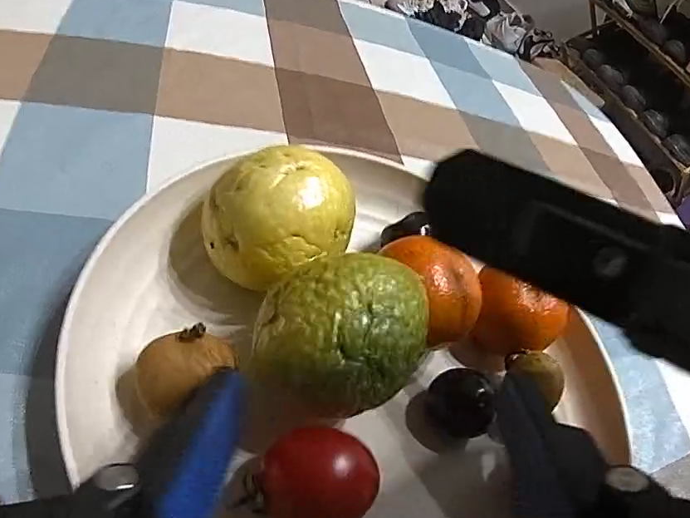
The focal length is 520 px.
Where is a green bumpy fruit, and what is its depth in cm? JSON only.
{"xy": [341, 333], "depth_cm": 14.6}
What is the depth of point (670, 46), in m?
1.59
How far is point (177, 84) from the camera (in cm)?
27.1
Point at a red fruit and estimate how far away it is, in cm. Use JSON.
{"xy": [318, 479], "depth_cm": 13.2}
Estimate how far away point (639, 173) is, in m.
0.51
